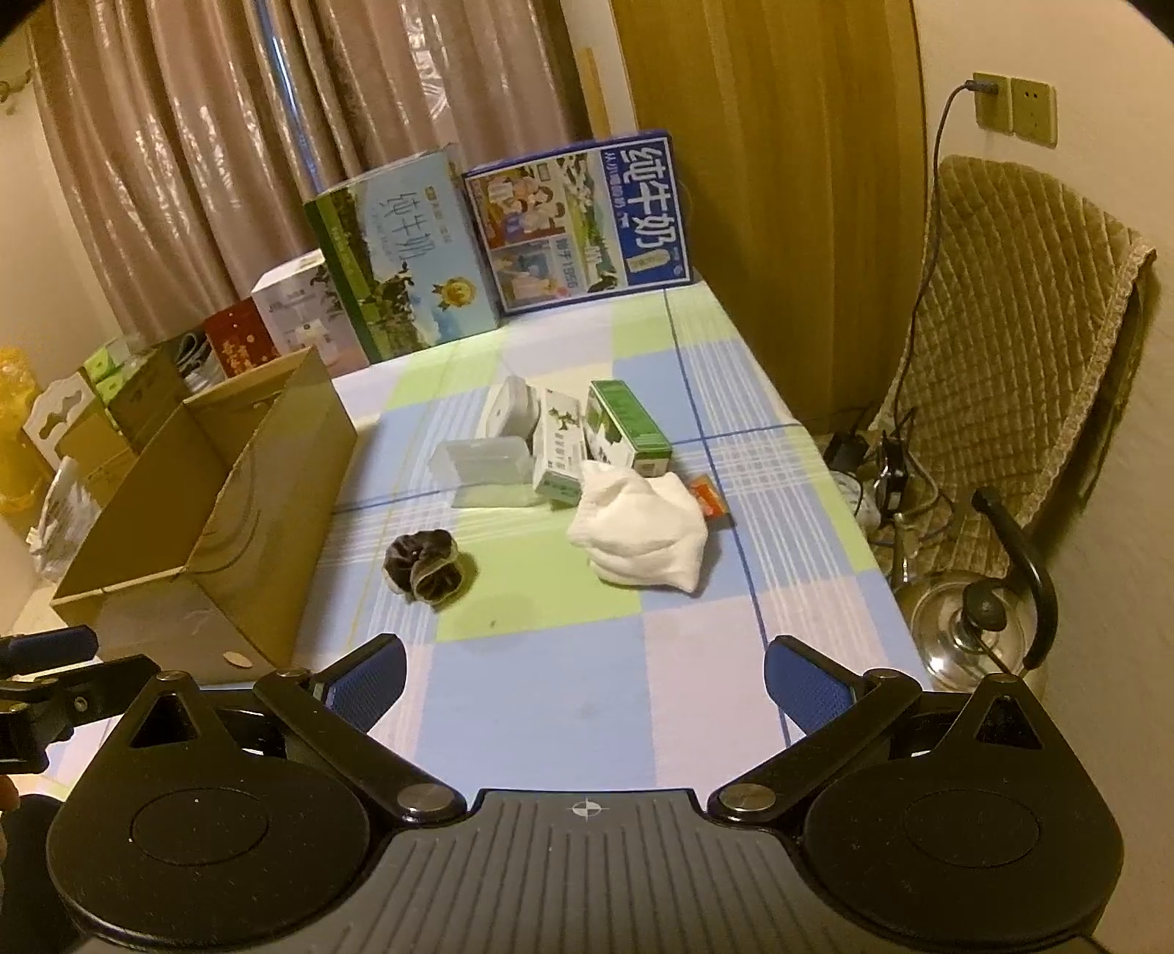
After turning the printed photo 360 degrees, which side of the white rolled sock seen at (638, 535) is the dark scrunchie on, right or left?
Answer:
Left.
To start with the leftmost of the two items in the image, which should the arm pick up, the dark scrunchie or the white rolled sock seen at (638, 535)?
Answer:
The dark scrunchie.
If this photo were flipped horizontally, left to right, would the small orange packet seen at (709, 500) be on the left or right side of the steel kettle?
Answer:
Right.
